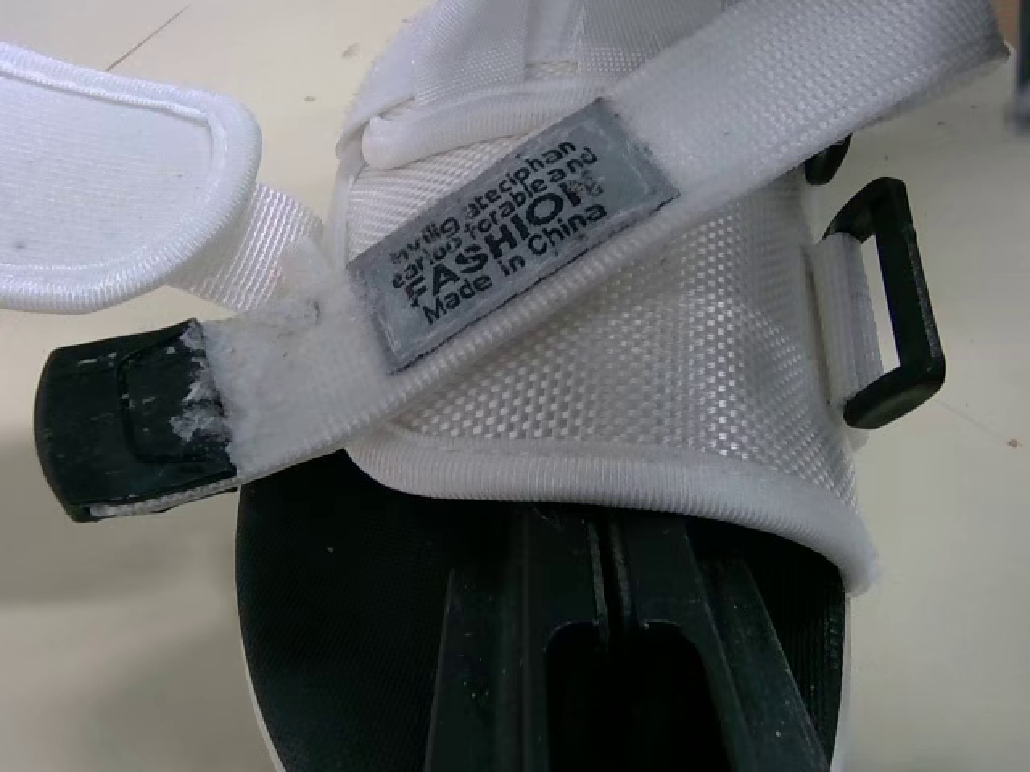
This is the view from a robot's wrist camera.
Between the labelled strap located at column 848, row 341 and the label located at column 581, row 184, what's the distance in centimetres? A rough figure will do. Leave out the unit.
6
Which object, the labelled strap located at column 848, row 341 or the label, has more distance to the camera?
labelled strap
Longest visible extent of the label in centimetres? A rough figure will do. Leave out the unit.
4
